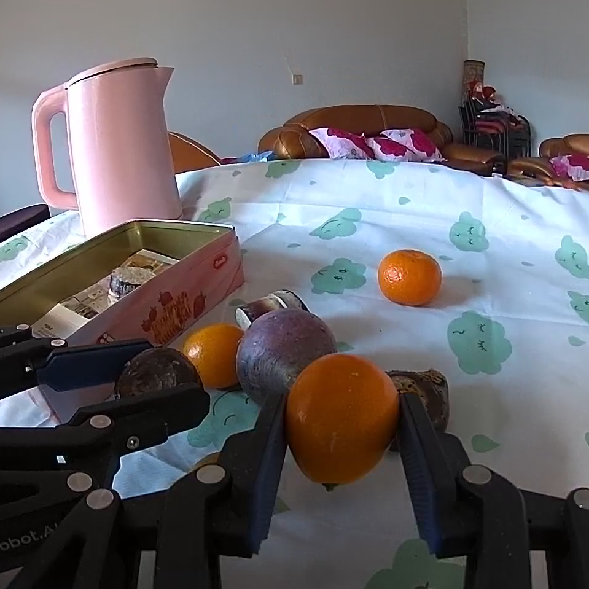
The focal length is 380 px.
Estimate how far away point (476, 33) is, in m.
3.542
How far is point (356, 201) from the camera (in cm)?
44.0
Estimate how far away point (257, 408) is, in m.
0.189
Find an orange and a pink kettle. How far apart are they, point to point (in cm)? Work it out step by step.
Orange: at (343, 407), depth ≈ 10.3 cm
Pink kettle: at (112, 105), depth ≈ 32.2 cm
Gap across the image ≈ 36.0 cm
Depth gap = 32.2 - 10.3 = 21.9 cm
Straight-line distance = √(gap across the image² + depth gap²) = √(36.0² + 21.9²) = 42.1 cm
